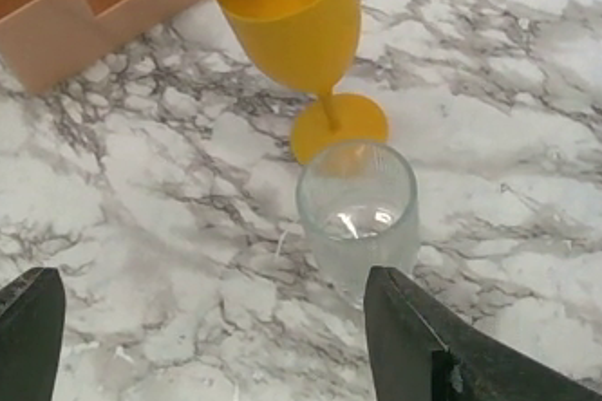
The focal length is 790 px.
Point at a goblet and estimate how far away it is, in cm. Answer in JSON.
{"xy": [295, 24], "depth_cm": 44.3}
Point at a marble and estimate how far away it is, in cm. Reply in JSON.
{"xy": [546, 56], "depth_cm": 59.3}
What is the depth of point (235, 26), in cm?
46.7
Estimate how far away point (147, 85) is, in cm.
67.0
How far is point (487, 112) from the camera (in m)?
0.579
